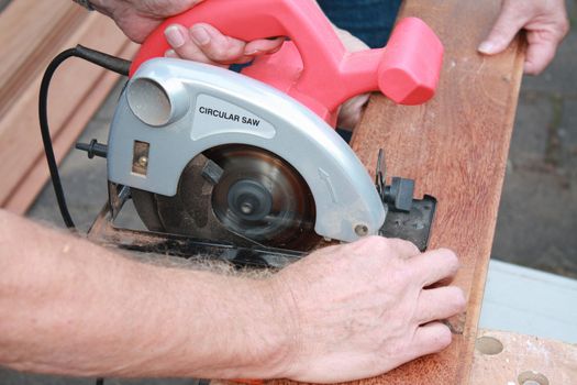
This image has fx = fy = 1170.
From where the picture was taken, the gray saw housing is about 930 millimetres away.
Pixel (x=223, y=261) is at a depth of 951 millimetres.
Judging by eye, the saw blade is 976 millimetres from the camera.
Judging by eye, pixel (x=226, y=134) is 937 millimetres from the camera.
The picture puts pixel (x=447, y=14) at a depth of 1225 millimetres.
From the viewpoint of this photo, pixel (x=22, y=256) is 779 millimetres away.
